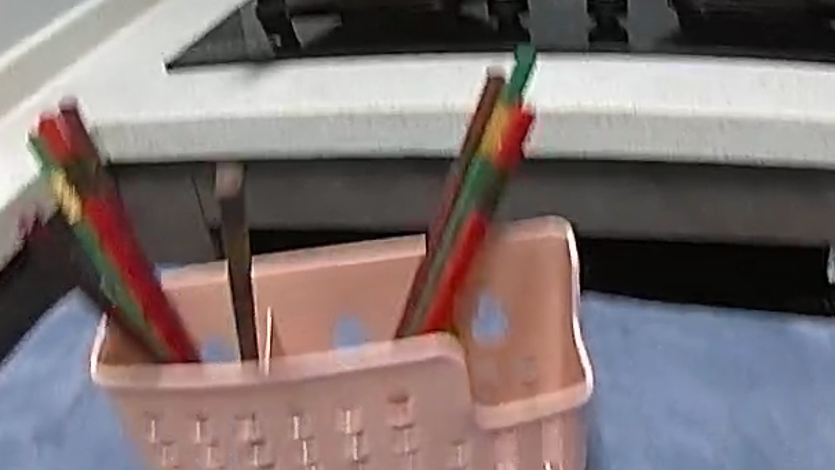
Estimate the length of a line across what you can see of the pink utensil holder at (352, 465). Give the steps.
Actual size: about 17.6 cm
Opposite edges: (141, 454), (591, 393)
Size in the image = sqrt((591 - 141)^2 + (454 - 393)^2) = 454 px
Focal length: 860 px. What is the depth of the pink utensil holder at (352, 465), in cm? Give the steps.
Distance = focal length * actual size / size in the image = 860 * 17.6 / 454 = 33.3 cm
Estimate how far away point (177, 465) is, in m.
0.321
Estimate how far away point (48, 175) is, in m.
0.312
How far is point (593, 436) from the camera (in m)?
0.443
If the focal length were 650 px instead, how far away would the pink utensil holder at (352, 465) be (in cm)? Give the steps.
Distance = focal length * actual size / size in the image = 650 * 17.6 / 454 = 25.2 cm
